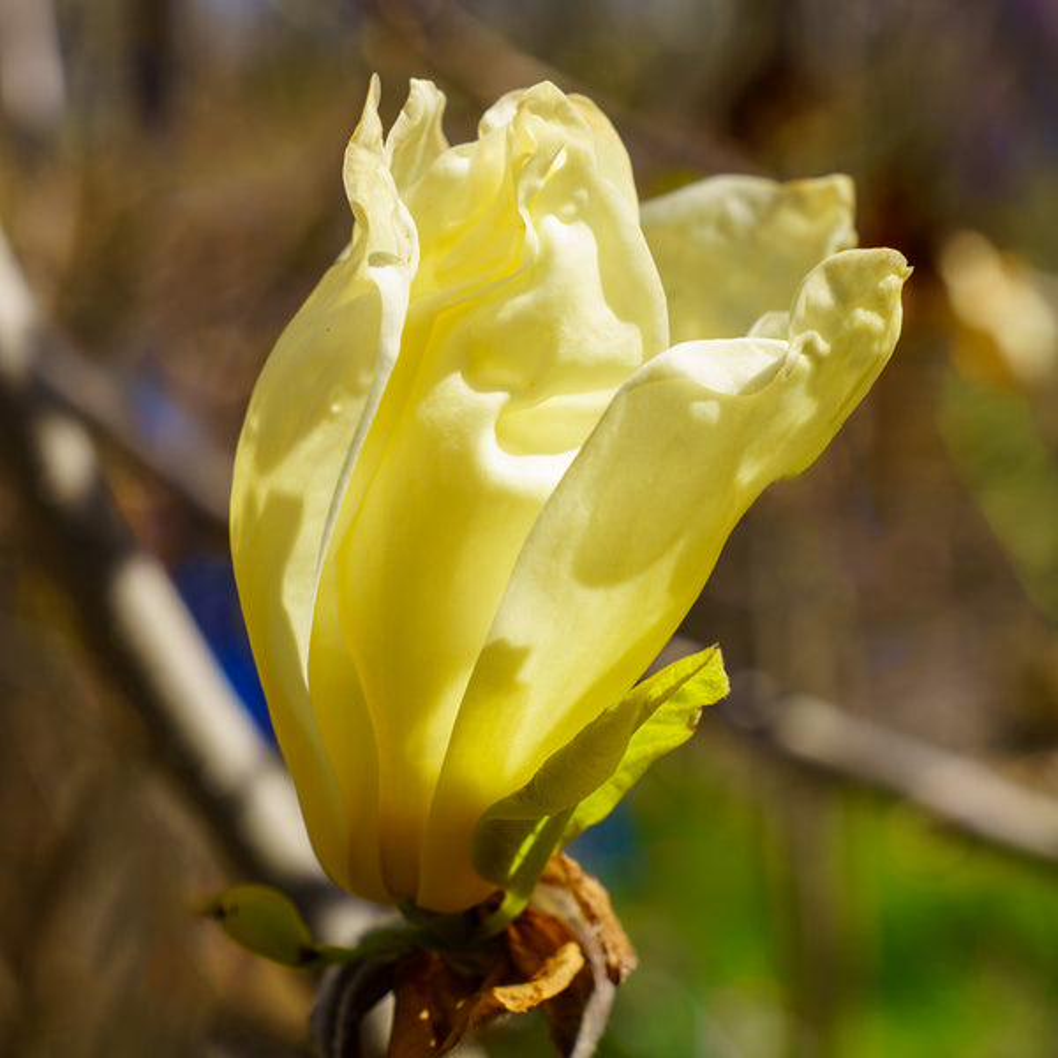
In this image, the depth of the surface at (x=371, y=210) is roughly 6.8 in.
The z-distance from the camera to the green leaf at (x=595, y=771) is 6.6 in.
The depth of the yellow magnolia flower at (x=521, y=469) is 7.1 in.
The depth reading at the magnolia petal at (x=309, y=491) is 6.9 in.
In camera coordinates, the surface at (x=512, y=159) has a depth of 7.1 in.
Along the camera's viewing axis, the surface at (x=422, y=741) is 7.3 in out.
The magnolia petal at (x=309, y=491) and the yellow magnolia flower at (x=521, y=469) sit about 0.8 in from each other.
